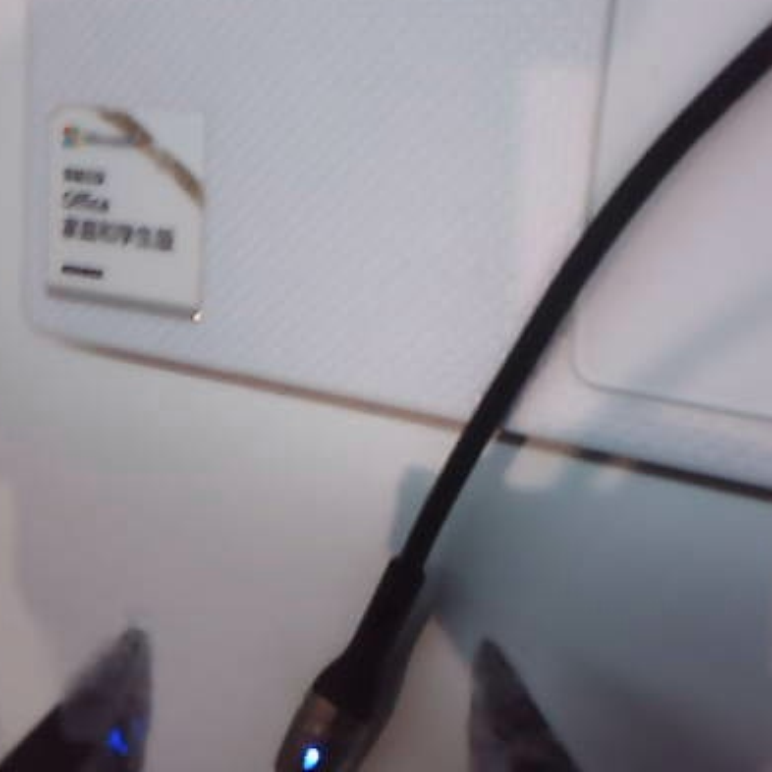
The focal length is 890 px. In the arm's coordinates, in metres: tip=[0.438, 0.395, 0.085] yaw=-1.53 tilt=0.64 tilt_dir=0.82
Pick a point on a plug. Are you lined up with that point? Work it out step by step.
Plug: pixel (342, 716)
Going straight down, the gripper lands at: (436, 546)
Offset right in the picture ≈ -0.012 m
Offset up in the picture ≈ -0.027 m
Picture right, in the arm's axes = (cos(yaw), sin(yaw)) = (cos(-1.53), sin(-1.53)) = (0.041, -0.999)
Picture up, in the arm's axes = (-sin(yaw), cos(yaw)) = (0.999, 0.041)
Move = offset right * picture right + offset up * picture up = -0.012 * (0.041, -0.999) + (-0.027) * (0.999, 0.041) = (-0.027, 0.011) m
New position = tip + move = (0.438, 0.395) + (-0.027, 0.011) = (0.411, 0.406) m
Length of the move = sqrt((-0.027)^2 + 0.011^2) = 0.029 m
Lined up (within 0.02 m)? 0.029 >= 0.02, so no
